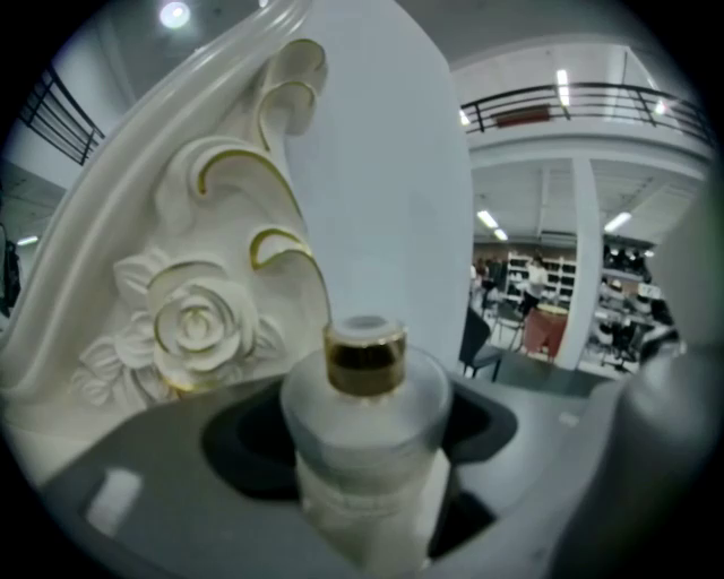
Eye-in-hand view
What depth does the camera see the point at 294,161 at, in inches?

roughly 5.6 inches

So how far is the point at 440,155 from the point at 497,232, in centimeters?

roughly 469.0 centimeters

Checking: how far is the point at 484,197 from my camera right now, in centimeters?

roughly 273.3 centimeters

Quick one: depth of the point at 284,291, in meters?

roughly 0.106 meters

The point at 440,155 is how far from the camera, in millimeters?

roughly 325 millimeters

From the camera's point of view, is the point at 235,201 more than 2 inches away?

yes

